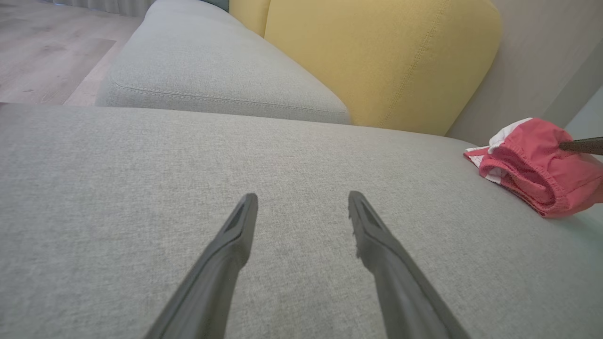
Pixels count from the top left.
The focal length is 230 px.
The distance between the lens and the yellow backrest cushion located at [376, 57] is 59 centimetres.
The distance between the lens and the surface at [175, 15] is 95 centimetres.
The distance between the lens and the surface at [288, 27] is 104 centimetres.
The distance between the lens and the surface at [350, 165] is 25 centimetres.
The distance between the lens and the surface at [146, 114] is 25 centimetres.
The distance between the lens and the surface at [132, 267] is 11 centimetres.
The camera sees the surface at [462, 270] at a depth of 17 centimetres.
